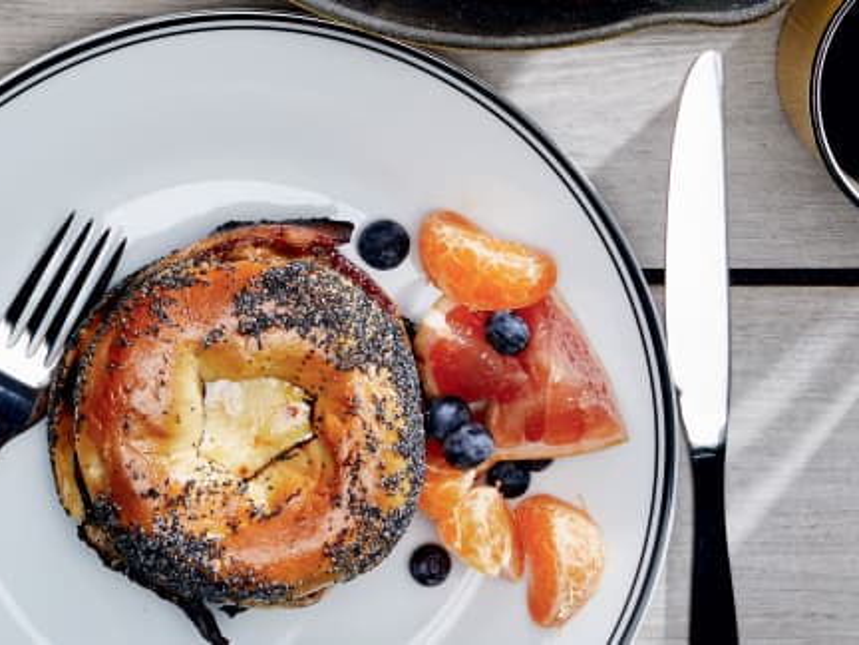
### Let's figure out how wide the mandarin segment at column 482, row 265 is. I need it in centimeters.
For the mandarin segment at column 482, row 265, the width is 2.2 cm.

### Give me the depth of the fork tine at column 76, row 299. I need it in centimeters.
The fork tine at column 76, row 299 lies at roughly 54.4 cm from the camera.

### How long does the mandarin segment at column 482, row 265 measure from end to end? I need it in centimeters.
In real life, the mandarin segment at column 482, row 265 is about 4.3 cm long.

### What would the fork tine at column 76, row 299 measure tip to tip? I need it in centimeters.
Physically, the fork tine at column 76, row 299 is about 4.4 cm in length.

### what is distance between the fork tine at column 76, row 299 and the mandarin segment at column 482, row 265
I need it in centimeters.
As the crow flies, the fork tine at column 76, row 299 to the mandarin segment at column 482, row 265 is 12.4 cm.

